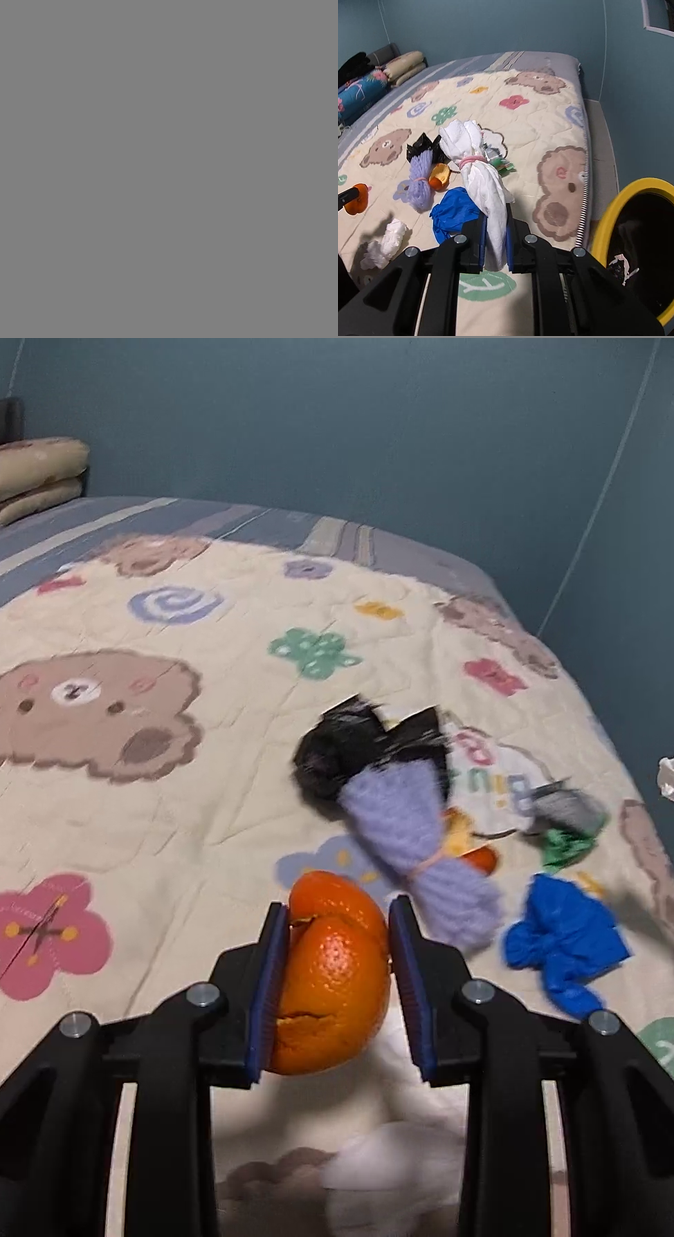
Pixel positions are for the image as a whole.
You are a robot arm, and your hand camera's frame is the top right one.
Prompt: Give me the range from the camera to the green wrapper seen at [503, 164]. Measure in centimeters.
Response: 29.0 cm

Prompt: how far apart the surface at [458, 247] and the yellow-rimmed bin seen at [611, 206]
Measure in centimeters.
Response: 21.1 cm

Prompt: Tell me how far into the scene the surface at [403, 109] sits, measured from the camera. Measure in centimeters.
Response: 59.7 cm

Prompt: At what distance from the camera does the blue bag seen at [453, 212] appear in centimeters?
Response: 22.2 cm

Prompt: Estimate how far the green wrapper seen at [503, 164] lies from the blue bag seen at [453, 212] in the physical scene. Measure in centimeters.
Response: 12.5 cm

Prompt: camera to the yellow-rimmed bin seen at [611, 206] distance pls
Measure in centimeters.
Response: 18.7 cm

